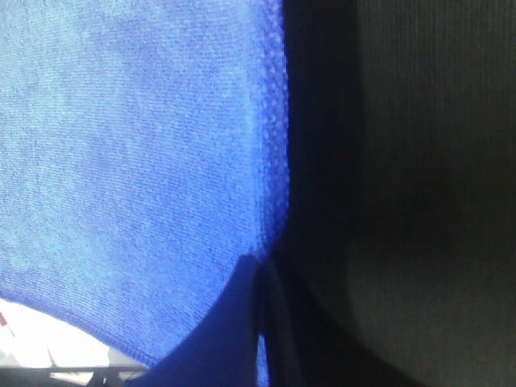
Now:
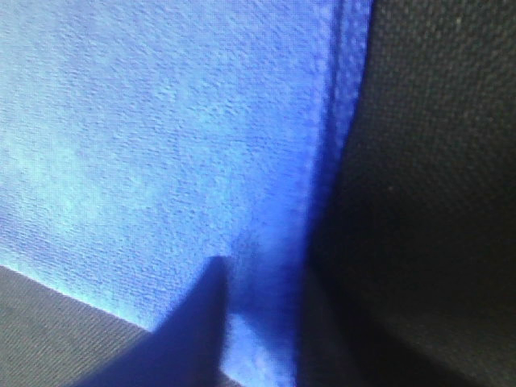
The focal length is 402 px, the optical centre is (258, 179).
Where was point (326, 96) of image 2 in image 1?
moved
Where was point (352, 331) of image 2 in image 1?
on the gripper
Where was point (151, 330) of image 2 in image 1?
on the gripper
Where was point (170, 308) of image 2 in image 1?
on the gripper
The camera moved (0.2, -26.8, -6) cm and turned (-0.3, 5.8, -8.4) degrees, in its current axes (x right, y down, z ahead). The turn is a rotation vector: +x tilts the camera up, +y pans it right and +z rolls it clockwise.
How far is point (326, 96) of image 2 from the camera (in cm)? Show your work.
Match in image 1: it moved, so can't triangulate
Depth ≈ 10.0 cm
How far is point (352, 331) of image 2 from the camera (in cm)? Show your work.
Match in image 1: it moves with the camera, so can't triangulate
Depth ≈ 7.7 cm
